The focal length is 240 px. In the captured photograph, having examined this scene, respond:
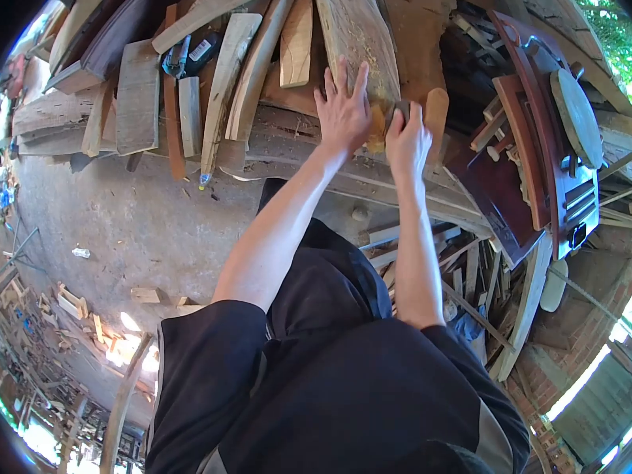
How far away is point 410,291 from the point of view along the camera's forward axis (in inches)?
14.80

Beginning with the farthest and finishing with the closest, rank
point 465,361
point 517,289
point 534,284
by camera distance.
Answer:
point 517,289 > point 534,284 > point 465,361

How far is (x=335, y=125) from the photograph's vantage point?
37.8 centimetres

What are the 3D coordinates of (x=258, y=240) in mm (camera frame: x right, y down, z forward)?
(-72, 5, 302)

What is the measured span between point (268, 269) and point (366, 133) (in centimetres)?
27.2

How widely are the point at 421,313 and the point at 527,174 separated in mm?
433

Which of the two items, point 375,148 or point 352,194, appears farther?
point 352,194

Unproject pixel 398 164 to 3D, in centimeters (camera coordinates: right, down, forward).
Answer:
(13.6, -12.2, 37.4)

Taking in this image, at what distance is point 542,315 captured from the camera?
149.4 centimetres

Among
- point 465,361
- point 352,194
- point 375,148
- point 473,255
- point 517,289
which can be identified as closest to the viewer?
point 465,361

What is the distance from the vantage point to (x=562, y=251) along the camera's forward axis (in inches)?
14.97

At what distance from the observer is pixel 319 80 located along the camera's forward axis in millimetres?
414

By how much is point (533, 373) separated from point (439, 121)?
9.634 ft

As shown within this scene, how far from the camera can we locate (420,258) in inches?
14.62

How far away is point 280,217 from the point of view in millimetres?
320

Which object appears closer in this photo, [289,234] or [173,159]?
[289,234]

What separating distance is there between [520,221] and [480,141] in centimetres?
29.0

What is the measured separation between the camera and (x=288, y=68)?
15.38 inches

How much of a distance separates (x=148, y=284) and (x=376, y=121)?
187.7 cm

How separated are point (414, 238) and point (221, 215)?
4.138ft

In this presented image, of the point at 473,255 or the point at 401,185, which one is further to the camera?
the point at 473,255

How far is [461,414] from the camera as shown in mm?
161

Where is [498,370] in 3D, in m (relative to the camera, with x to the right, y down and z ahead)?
(1.897, 1.410, 1.717)
